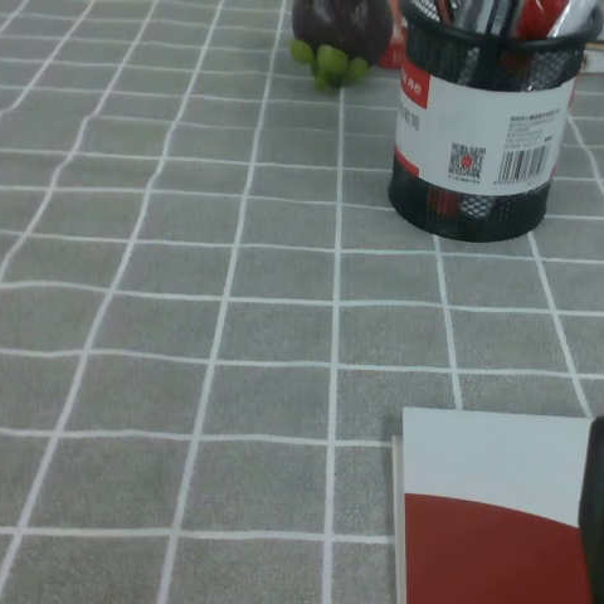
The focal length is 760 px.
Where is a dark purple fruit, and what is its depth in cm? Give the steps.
Position in the image: (341, 25)
Opposite edges: (293, 32), (390, 32)
Span in the image = 390 - 293 = 97 px
Actual span ~ 6.2 cm
Distance = focal length * actual span / span in the image = 760 * 6.2 / 97 = 48.6 cm
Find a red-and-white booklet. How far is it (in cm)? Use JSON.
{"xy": [491, 505], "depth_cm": 25.2}
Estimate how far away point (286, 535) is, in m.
0.244
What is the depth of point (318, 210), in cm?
38.8
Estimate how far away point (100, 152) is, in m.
0.421
